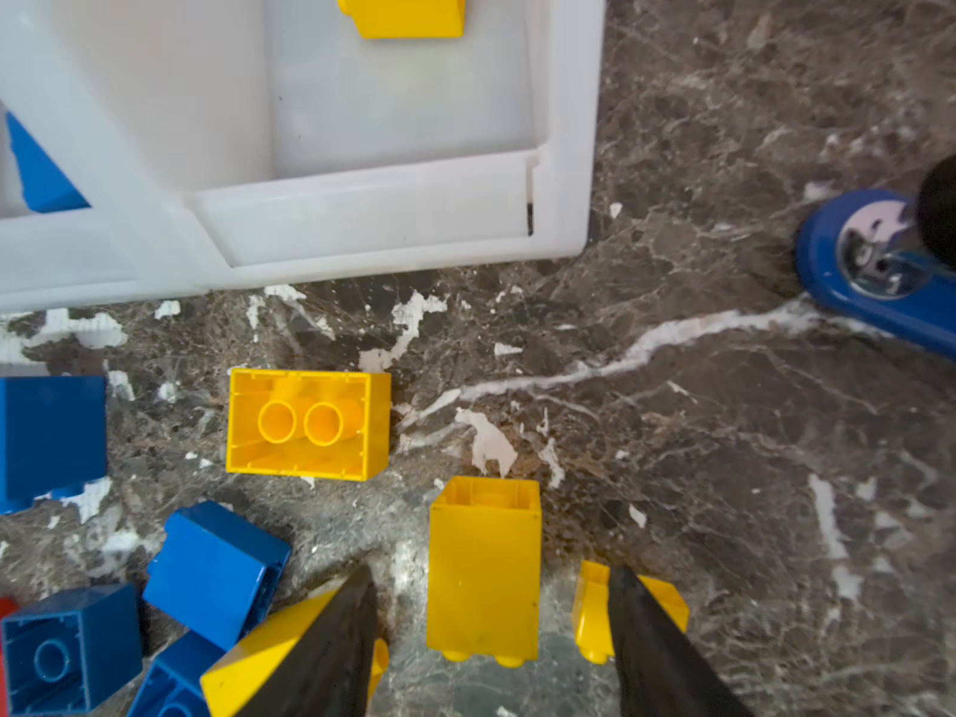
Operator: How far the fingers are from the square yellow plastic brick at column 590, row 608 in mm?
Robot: 51
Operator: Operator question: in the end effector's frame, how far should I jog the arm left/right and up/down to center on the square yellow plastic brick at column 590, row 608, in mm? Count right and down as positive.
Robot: 33, 35
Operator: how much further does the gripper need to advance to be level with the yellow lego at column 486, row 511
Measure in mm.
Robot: 23
